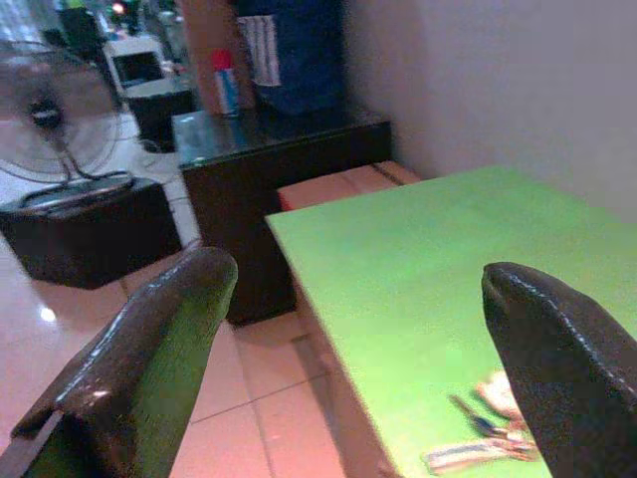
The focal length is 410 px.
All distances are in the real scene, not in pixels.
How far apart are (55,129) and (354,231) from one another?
110.1cm

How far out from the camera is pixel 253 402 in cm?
94.1

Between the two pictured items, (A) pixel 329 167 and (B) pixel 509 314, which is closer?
(B) pixel 509 314

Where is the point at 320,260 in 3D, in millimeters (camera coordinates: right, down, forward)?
(0, 28, 519)

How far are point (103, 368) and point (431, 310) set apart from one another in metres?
0.402

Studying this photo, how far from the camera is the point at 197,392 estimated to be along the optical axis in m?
0.090

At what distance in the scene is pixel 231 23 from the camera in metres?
1.048

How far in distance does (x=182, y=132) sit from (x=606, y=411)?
1.089 m

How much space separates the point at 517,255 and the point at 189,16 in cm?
96.2

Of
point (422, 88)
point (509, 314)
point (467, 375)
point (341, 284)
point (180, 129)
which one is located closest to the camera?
point (509, 314)

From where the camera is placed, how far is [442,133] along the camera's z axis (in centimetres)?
83.0

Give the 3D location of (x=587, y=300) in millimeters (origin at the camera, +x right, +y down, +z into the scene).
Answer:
(51, 12, 77)

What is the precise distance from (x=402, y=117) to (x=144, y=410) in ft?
3.123

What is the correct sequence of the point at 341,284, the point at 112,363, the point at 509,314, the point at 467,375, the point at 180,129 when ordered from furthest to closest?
the point at 180,129
the point at 341,284
the point at 467,375
the point at 509,314
the point at 112,363

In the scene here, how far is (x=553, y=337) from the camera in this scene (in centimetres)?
7.4

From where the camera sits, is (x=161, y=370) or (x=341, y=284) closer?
(x=161, y=370)

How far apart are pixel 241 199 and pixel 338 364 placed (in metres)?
0.613

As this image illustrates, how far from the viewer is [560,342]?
0.236ft

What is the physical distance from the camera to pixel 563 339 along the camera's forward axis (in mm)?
71

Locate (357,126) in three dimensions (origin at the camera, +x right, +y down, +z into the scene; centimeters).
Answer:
(8.8, -26.3, 96.6)

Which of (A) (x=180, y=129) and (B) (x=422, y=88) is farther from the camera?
(A) (x=180, y=129)

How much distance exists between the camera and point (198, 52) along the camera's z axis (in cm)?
106.2

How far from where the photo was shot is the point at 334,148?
95.9 cm
